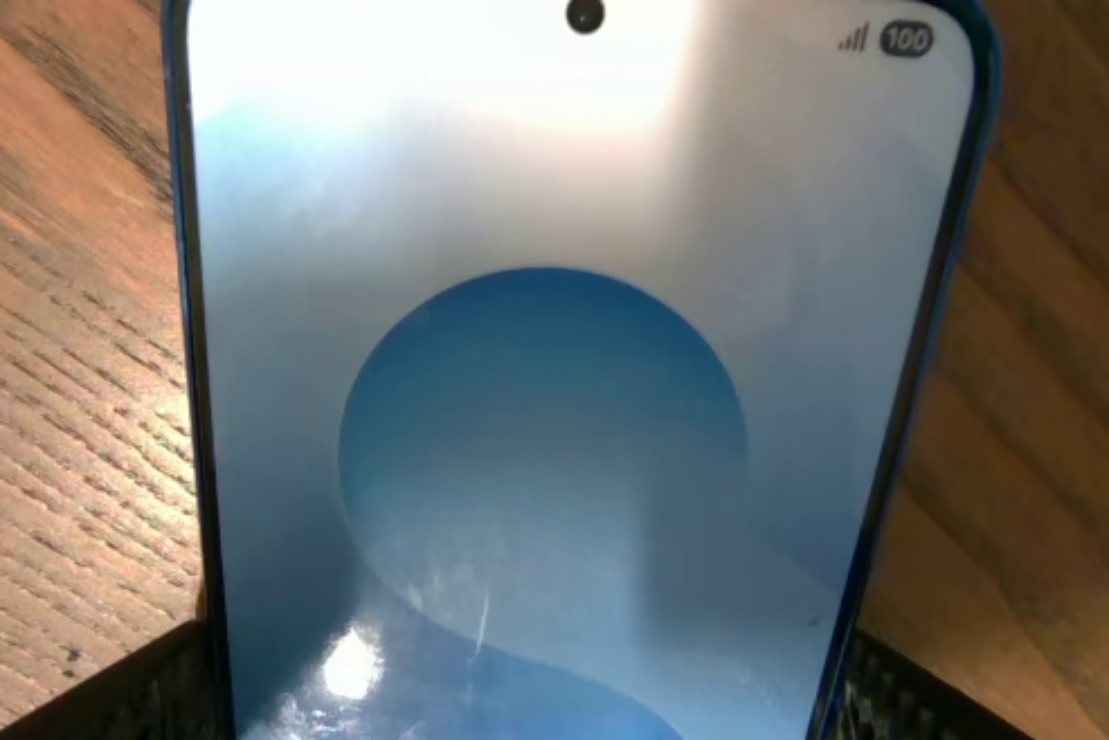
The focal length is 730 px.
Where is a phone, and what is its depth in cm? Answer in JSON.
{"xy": [567, 221], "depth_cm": 7.2}
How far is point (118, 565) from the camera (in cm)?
9.2
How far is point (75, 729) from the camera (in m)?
0.065
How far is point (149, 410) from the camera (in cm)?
8.5
